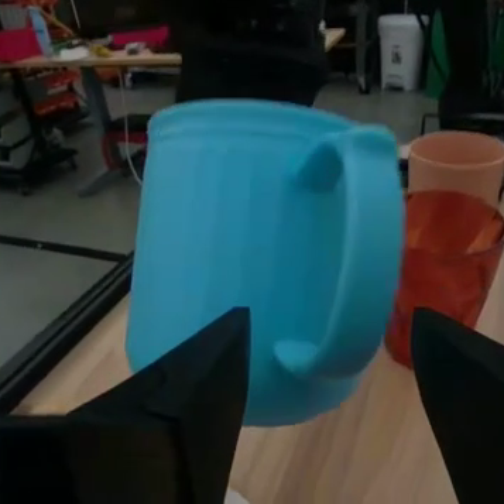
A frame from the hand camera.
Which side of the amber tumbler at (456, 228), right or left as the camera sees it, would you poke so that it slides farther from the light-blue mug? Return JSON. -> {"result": "left"}
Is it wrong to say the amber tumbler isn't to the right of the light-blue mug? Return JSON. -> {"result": "yes"}
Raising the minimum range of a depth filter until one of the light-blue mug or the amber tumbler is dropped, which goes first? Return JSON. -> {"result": "the light-blue mug"}
